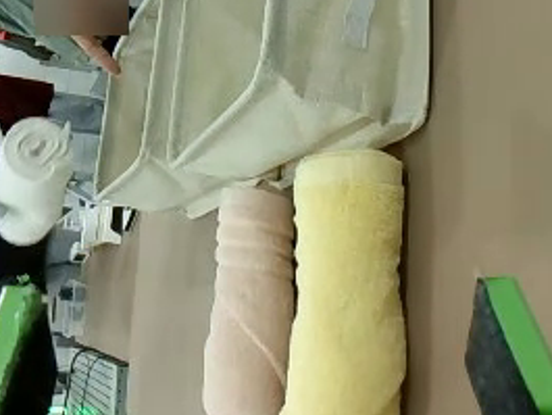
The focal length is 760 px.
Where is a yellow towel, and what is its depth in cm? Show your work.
Position in the image: (348, 338)
Opposite edges: (299, 303), (401, 309)
Size in pixels = √((401 − 299)² + (309 − 303)²) = 102 px
Physical size ≈ 7.0 cm
Distance from the camera = focal length × physical size ÷ size in pixels = 760 × 7.0 ÷ 102 = 52.2 cm
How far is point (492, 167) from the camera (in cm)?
45.5
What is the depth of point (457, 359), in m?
0.448
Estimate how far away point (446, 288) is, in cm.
47.3
